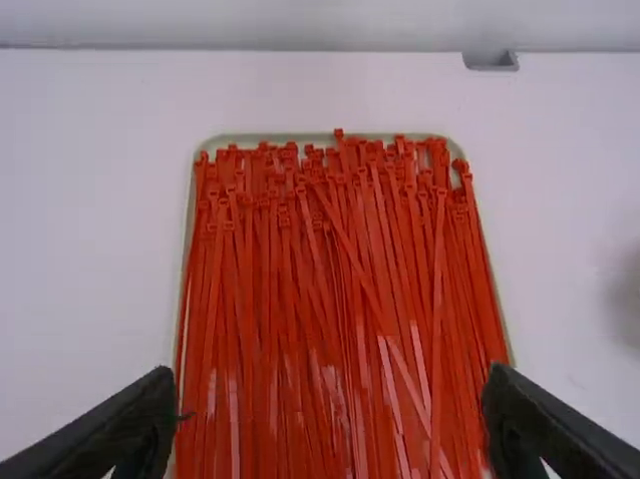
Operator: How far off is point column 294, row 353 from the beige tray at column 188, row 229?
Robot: ~5.5in
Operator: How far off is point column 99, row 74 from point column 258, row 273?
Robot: ~11.5in
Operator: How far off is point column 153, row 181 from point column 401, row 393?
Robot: ~11.2in
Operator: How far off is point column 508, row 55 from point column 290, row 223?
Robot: ~14.2in
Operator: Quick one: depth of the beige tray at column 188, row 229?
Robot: The depth is 13.3in.
